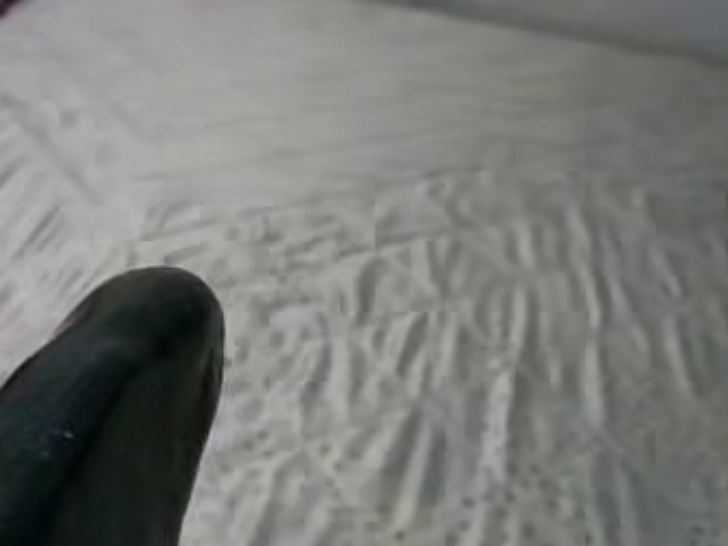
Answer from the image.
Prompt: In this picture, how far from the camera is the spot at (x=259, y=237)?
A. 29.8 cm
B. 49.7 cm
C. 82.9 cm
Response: C. 82.9 cm

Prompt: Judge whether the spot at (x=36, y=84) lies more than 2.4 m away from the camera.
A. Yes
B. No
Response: B. No

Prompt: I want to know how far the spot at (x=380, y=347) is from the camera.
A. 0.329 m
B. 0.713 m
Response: B. 0.713 m

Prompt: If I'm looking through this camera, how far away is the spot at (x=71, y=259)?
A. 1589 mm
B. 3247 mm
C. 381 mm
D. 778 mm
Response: D. 778 mm

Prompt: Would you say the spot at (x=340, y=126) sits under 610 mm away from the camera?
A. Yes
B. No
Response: B. No

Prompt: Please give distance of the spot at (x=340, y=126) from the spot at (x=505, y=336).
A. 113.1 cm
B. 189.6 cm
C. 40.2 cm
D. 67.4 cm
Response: C. 40.2 cm

